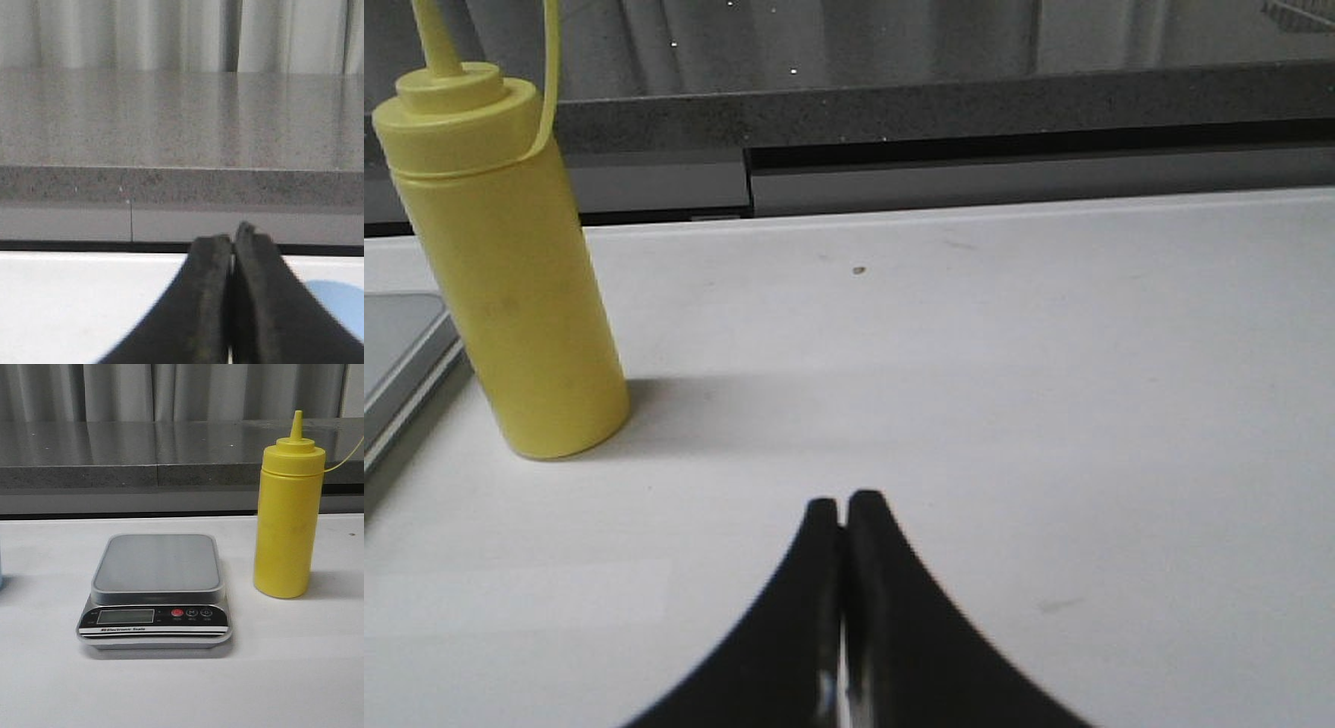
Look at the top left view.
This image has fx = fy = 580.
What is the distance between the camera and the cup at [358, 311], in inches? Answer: The cup at [358, 311] sits about 15 in away.
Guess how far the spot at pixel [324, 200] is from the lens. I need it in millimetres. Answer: I'd estimate 568 mm.
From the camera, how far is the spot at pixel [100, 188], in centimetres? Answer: The spot at pixel [100, 188] sits about 58 cm away.
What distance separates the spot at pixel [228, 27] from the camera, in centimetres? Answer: That's 114 cm.
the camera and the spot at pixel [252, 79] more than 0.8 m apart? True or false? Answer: true
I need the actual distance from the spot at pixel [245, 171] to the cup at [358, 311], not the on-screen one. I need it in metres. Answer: Roughly 0.21 m.
